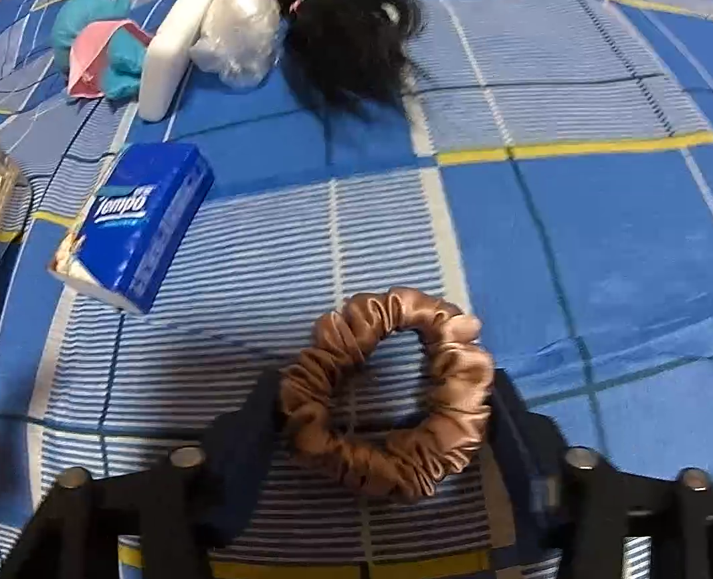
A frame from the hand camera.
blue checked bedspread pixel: <621, 228>
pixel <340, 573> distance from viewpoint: 10 centimetres
